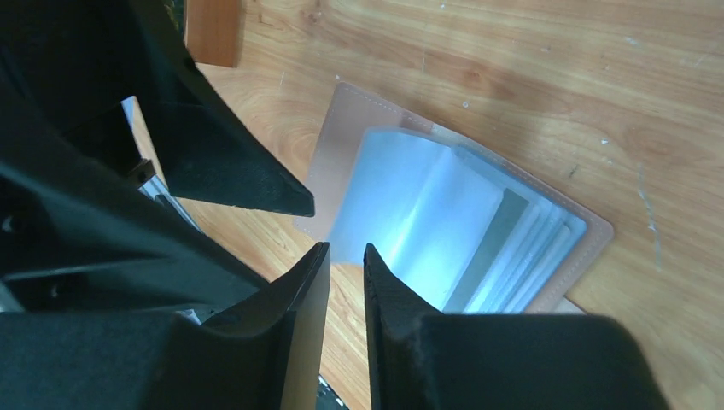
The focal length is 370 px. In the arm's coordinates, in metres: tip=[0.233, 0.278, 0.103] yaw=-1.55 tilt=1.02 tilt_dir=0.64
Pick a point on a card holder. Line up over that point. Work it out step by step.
Card holder: at (554, 239)
Where the gripper would land: (449, 227)
Gap right in the picture ≈ 0.056 m
Gap up in the picture ≈ 0.001 m
Picture right, in the arm's axes = (cos(yaw), sin(yaw)) = (cos(-1.55), sin(-1.55)) = (0.021, -1.000)
Picture up, in the arm's axes = (-sin(yaw), cos(yaw)) = (1.000, 0.021)
Move = gap right · picture right + gap up · picture up = 0.056 · (0.021, -1.000) + 0.001 · (1.000, 0.021) = (0.002, -0.056) m
New position = tip + move = (0.233, 0.278) + (0.002, -0.056) = (0.235, 0.222) m
Distance to move = √(0.002² + (-0.056)²) = 0.056 m
Lined up before the move (within 0.02 m)? 0.056 ≥ 0.02, so no
